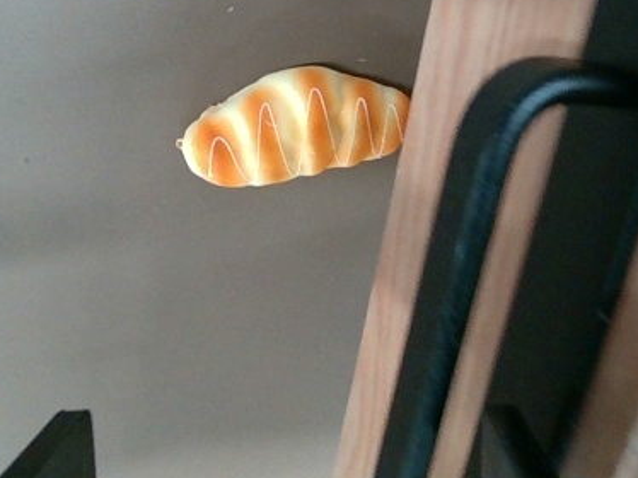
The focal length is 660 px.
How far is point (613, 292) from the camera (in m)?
0.134
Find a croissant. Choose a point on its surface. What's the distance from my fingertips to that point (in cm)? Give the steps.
Where the fingertips would meet: pixel (283, 387), depth ~ 16.3 cm
Croissant: pixel (302, 122), depth ~ 35.4 cm
Forward = object depth - fingertip depth = 35.4 - 16.3 = 19.1 cm
Right of the fingertips ~ -0.4 cm
Down from the fingertips ~ -8.1 cm
Distance = sqrt(forward**2 + right**2 + down**2) = sqrt(19.1**2 + (-0.4)**2 + (-8.1)**2) = 20.8 cm
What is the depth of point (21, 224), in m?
0.365
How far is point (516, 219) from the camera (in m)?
0.162
